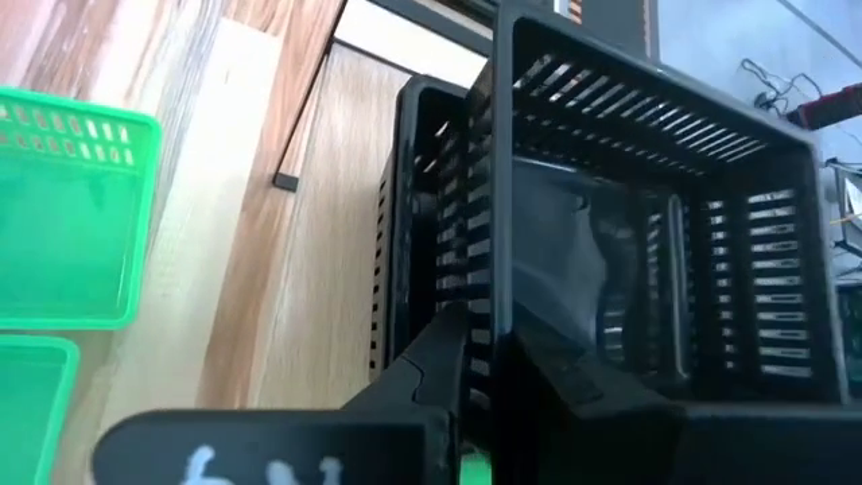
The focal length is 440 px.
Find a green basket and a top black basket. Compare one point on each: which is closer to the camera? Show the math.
Green basket: pixel (78, 147), depth ≈ 24.8 cm
Top black basket: pixel (594, 130), depth ≈ 16.9 cm
Compare the depths: 16.9 < 24.8
Answer: top black basket
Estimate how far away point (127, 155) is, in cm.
26.1
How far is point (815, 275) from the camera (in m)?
0.17
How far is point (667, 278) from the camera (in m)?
0.21
